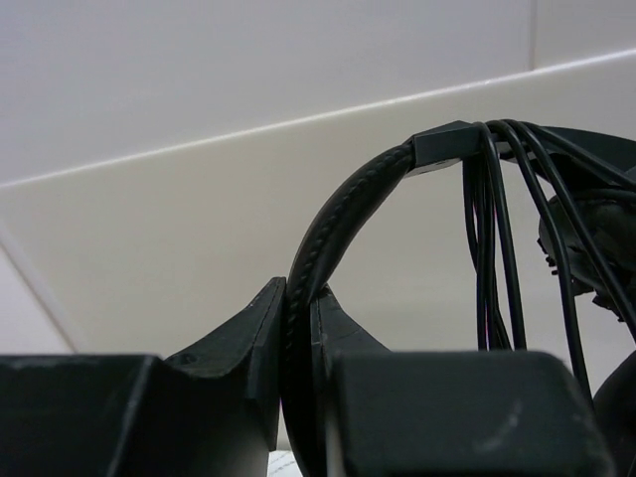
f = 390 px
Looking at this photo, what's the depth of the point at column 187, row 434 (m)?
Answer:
0.044 m
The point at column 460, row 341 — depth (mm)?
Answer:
504 mm
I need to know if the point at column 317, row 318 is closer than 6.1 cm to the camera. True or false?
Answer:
false
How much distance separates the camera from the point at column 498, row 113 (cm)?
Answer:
35.2 cm
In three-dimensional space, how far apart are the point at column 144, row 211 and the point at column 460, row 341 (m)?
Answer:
0.431 m
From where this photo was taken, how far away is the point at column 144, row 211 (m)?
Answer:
0.470 m
